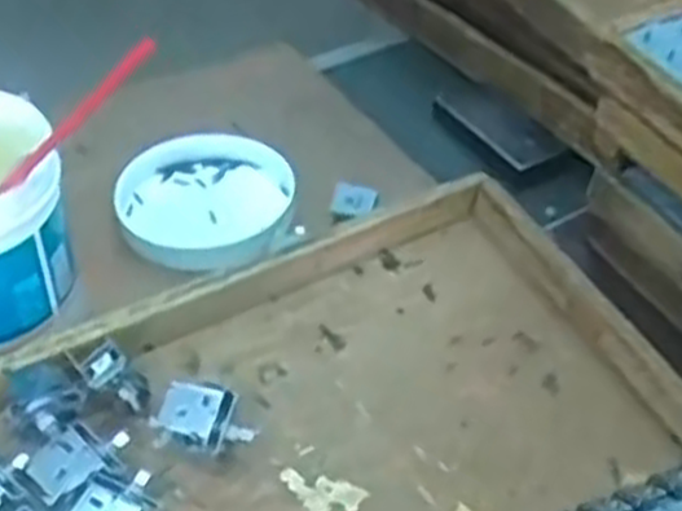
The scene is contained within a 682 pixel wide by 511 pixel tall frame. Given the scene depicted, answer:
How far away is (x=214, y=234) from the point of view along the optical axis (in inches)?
27.06

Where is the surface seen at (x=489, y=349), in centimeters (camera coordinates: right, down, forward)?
(9.1, 5.8, 61.3)

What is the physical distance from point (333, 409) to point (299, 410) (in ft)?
0.067

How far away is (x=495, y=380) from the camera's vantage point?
596 millimetres

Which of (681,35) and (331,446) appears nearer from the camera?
(331,446)

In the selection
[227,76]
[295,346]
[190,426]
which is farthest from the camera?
[227,76]

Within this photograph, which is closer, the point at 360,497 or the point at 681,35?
the point at 360,497

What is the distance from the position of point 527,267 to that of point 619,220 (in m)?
0.096

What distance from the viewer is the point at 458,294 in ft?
2.091

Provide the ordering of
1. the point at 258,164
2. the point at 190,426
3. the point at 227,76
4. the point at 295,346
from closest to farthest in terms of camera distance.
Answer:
the point at 190,426, the point at 295,346, the point at 258,164, the point at 227,76

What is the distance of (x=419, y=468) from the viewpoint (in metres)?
0.557

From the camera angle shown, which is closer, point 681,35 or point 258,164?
point 681,35

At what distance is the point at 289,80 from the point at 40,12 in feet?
5.693

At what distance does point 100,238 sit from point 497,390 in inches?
12.65

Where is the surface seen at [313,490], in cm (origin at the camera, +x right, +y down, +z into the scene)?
(-1.4, 12.6, 54.1)

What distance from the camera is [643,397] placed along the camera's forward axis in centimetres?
59.1

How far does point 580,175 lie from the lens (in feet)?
2.556

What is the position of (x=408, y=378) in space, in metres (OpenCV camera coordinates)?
(0.040, 0.072, 0.590)

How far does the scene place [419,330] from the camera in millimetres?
618

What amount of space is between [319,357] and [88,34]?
1.947 meters

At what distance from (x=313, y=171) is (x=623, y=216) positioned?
242 mm

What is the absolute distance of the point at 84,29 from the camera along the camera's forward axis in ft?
7.759

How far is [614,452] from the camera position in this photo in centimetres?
56.9
